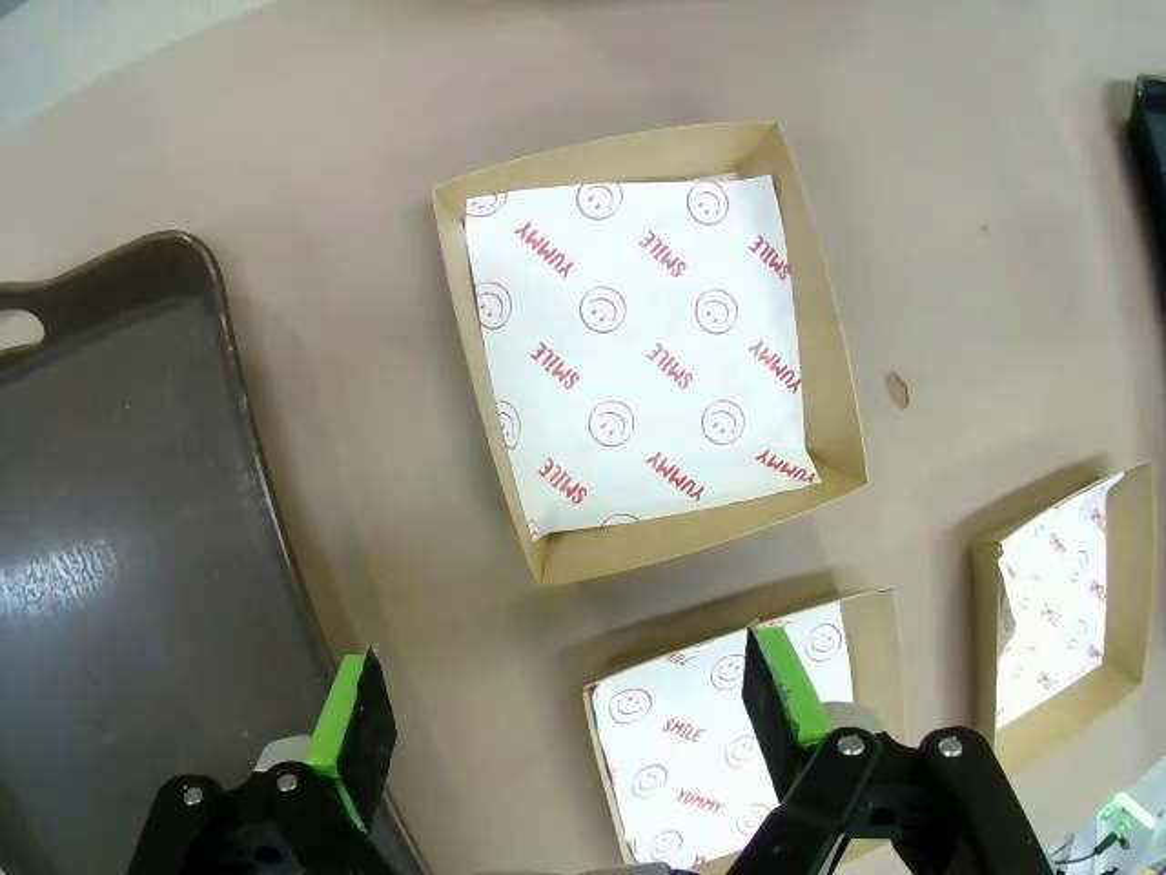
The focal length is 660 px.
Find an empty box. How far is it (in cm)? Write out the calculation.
Pixel: (638, 345)
Endpoints: (601, 141), (705, 545)
Span in the image = √((705 − 601)² + (545 − 141)²) = 417 px
True span ≈ 15.5 cm
Distance = focal length × true span / span in the image = 660 × 15.5 / 417 = 24.5 cm
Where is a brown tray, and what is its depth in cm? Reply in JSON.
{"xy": [110, 602], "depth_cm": 23.6}
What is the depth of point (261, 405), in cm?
24.2
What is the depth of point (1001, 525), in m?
0.286
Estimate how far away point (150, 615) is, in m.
0.239
